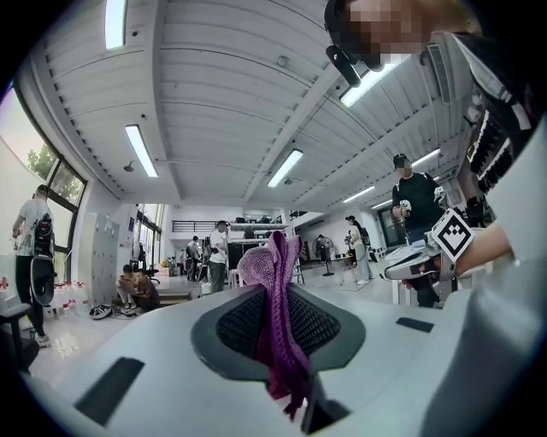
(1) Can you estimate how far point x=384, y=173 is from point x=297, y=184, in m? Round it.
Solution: Best guess: 3.01 m.
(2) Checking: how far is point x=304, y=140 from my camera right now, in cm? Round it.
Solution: I'd estimate 218 cm.
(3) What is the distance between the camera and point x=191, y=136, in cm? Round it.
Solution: Close to 170 cm.
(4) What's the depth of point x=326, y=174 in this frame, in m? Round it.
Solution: It's about 3.38 m away.
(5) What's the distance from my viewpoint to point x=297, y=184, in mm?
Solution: The depth is 3791 mm.
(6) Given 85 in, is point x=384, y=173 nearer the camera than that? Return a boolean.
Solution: False
